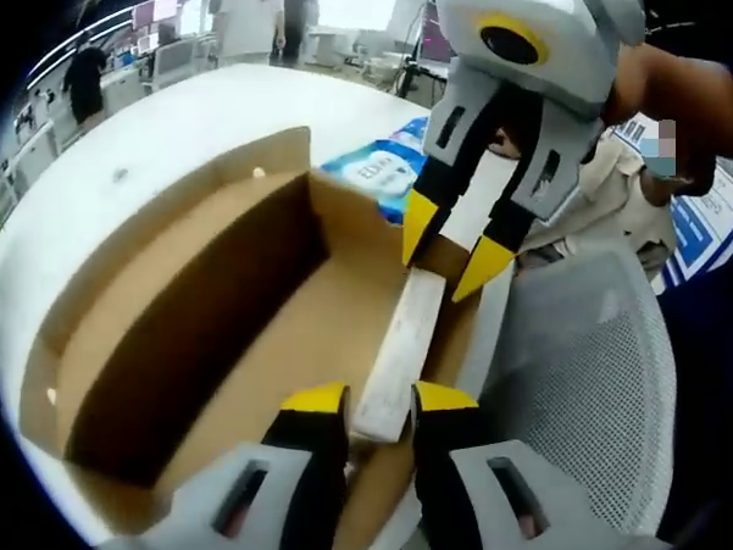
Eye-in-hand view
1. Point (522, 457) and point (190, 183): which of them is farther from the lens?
point (190, 183)
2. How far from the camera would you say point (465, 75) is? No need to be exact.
10 cm
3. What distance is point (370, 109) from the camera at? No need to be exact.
52 cm
